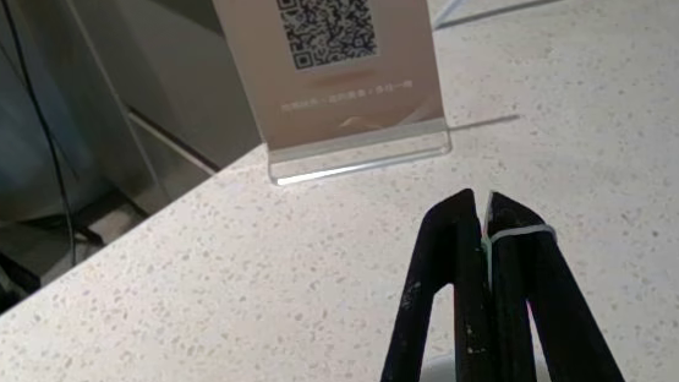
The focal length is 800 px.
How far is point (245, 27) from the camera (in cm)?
37.0
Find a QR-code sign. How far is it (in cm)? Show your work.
Pixel: (328, 21)
Endpoints: (285, 31), (370, 14)
Size in the image = √((370 − 285)² + (31 − 14)²) = 87 px
Physical size ≈ 4.1 cm
Depth = focal length × physical size ÷ size in the image = 800 × 4.1 ÷ 87 = 37.7 cm
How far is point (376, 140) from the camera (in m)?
0.412
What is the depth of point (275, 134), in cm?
40.7
